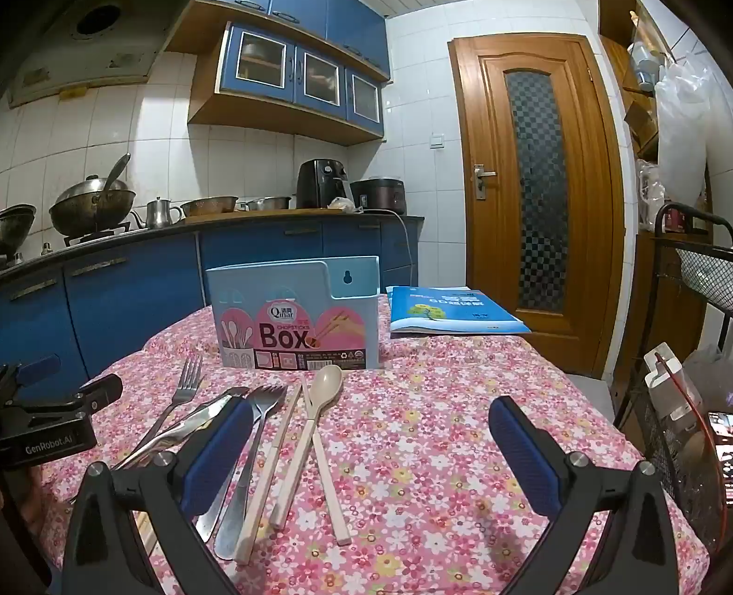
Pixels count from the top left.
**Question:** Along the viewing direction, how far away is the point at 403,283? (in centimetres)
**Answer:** It's roughly 154.0 cm from the lens.

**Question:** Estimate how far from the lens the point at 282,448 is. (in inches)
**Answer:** Roughly 6.7 in.

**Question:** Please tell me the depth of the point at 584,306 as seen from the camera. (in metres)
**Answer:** I'd say 1.124 m.

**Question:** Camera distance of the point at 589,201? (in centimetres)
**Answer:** 101.0 cm, roughly.

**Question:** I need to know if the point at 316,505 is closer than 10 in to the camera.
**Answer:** yes

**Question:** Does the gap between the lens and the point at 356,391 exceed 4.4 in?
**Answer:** yes

